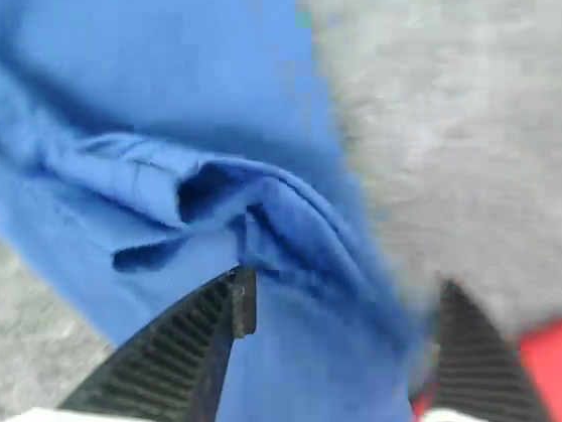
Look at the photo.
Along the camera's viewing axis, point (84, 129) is 0.140 m out.
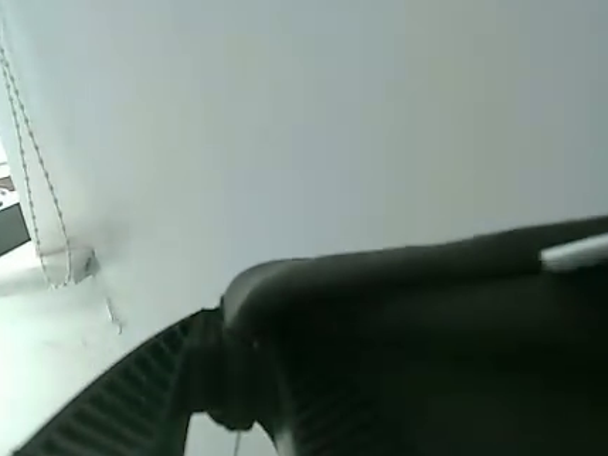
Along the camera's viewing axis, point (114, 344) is 0.645 m out.
